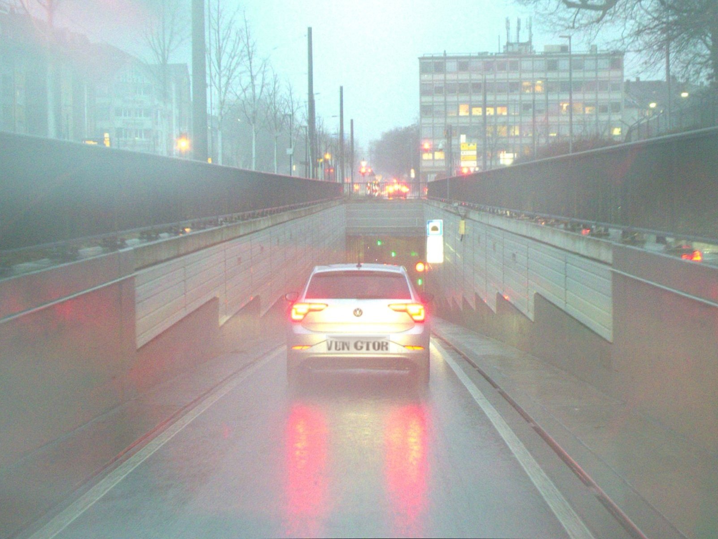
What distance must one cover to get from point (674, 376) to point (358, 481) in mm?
5177

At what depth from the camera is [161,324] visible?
1662cm

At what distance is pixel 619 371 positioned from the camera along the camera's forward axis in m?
16.2

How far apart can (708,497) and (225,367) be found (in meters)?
8.66

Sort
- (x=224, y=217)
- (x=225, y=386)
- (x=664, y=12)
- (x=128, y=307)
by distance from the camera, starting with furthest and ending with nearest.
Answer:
1. (x=664, y=12)
2. (x=224, y=217)
3. (x=225, y=386)
4. (x=128, y=307)

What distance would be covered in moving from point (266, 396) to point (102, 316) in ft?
12.8

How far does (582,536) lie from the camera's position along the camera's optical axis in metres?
8.14

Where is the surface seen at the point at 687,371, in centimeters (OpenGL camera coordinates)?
(263, -81, -1225)

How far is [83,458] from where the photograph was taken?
10.9 metres

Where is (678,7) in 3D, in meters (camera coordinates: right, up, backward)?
(9.38, 7.64, -45.03)

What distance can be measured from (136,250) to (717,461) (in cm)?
715

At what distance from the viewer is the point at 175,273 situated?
18.0 metres

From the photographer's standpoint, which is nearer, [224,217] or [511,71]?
[224,217]

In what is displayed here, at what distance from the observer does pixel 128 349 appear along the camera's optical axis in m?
14.5

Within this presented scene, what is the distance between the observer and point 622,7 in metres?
58.0

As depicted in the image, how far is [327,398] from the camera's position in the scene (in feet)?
56.3

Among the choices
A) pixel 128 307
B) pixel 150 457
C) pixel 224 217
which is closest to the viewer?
pixel 150 457

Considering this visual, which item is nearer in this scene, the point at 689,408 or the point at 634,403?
the point at 689,408

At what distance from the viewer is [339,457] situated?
1708cm

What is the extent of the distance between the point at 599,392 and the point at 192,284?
536 centimetres

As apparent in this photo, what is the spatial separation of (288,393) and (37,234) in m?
5.72

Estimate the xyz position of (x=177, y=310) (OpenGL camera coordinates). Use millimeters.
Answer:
(-2125, -477, -18091)

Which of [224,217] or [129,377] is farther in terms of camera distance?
[224,217]
